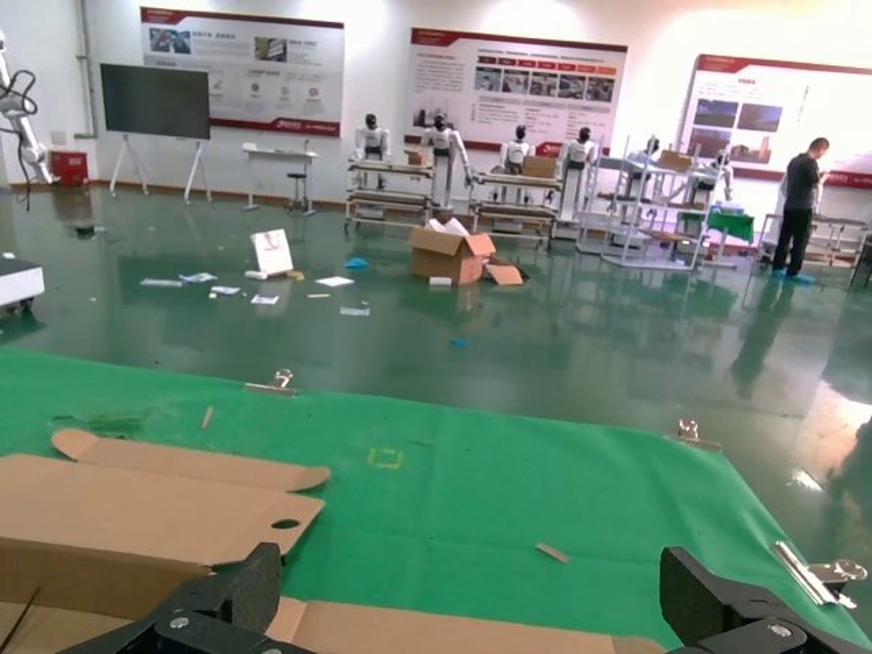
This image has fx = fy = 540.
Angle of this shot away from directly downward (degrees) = 71
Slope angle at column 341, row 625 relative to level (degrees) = 2
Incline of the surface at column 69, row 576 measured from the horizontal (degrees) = 80
